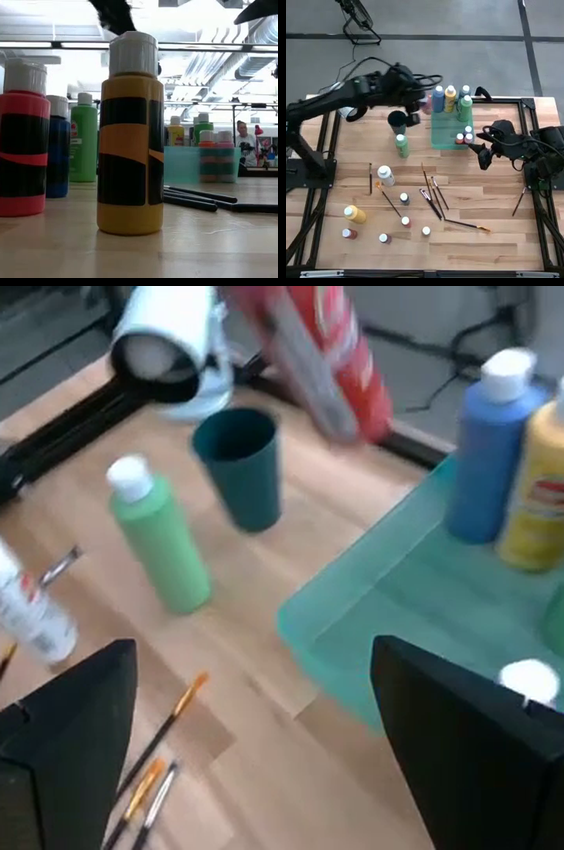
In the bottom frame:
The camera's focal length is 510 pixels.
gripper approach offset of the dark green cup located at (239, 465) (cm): 34.3
